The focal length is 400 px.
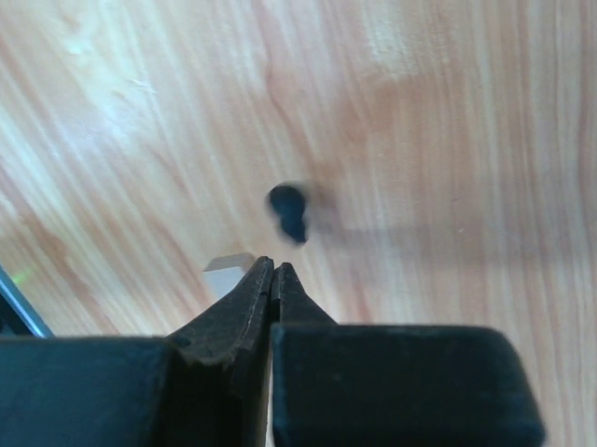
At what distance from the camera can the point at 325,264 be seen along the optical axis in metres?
0.190

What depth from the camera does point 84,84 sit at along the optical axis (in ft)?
0.579

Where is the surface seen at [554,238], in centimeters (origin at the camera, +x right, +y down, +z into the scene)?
(9.5, 0.6, 15.0)

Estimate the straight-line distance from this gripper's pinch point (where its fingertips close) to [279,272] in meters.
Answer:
0.016

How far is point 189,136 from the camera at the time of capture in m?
0.175

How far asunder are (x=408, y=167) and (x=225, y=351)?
0.354ft

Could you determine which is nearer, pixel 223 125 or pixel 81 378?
pixel 81 378

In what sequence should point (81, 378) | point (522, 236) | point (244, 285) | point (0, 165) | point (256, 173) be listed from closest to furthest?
point (81, 378) < point (244, 285) < point (522, 236) < point (256, 173) < point (0, 165)

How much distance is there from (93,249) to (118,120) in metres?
0.094

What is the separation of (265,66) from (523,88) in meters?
0.088

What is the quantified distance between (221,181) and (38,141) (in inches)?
4.15

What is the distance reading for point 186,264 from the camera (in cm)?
22.0

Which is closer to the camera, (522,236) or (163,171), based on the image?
(522,236)

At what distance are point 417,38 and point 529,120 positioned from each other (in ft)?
0.149

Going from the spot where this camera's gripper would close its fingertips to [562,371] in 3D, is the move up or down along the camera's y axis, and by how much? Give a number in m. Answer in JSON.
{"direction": "down", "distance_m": 0.049}

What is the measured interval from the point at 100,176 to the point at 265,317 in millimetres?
151

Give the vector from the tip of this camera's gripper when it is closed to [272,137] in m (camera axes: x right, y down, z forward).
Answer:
(-0.001, -0.052, 0.014)

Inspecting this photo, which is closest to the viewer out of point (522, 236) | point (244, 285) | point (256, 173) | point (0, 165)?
point (244, 285)

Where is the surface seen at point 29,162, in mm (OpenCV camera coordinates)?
(-148, -34, 215)

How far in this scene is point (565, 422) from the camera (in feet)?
0.646

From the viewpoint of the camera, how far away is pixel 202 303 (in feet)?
0.767

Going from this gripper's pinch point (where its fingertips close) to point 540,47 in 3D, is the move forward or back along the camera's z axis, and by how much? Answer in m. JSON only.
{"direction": "back", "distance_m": 0.029}

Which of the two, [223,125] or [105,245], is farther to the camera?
[105,245]

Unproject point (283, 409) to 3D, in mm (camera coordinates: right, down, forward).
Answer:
(-1, 14, 30)

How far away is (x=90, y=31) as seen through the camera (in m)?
0.162

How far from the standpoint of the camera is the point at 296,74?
14.6cm

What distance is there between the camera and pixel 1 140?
0.212 meters
